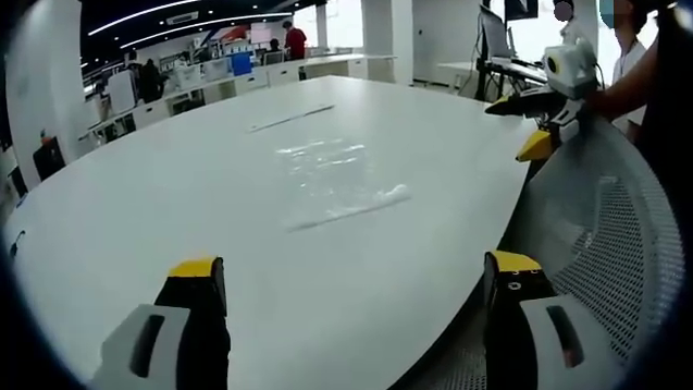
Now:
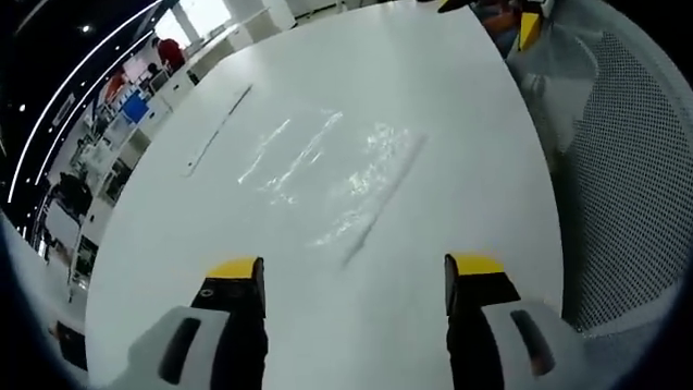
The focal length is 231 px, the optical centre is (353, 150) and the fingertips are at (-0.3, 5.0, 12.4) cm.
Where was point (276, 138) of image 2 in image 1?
[323, 145]
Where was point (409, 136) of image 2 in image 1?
[403, 190]
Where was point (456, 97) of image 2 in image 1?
[458, 186]
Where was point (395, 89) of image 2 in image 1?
[422, 161]
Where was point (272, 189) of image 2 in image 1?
[294, 172]
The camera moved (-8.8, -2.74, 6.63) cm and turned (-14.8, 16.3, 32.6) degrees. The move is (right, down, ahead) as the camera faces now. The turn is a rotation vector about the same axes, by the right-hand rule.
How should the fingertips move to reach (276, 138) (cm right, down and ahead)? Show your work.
Match in image 1: (323, 145)
Lens distortion: too large to triangulate
Depth by eye ≈ 35.1 cm
Right of the camera ≈ -12.1 cm
Down from the camera ≈ -1.9 cm
From the fingertips = (right, down, depth) - fingertips = (-12.1, -1.9, 35.1) - (-0.3, 5.0, 12.4) = (-11.8, -6.9, 22.7) cm
Between the fingers? no
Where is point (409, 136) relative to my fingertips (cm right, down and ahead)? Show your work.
Match in image 1: (403, 190)
Lens distortion: small
Corrected for the turn = (403, 190) rotated by (14.8, -16.3, -32.6) degrees = (336, 118)
Shift in x = 336 - 409 = -73 px
Pixels from centre = 336 - 353 = -17 px
Depth = (focal length * move right - pixels from centre * move ahead) / shift = (231 * (-8.8) - (-17) * 6.63) / (-73) = (-2032.8 - (-112.71)) / (-73) = -1920.09 / (-73) = 26.3 cm
Right of the camera ≈ 6.6 cm
Down from the camera ≈ -1.6 cm
From the fingertips = (right, down, depth) - fingertips = (6.6, -1.6, 26.3) - (-0.3, 5.0, 12.4) = (6.9, -6.6, 13.9) cm
Between the fingers? no
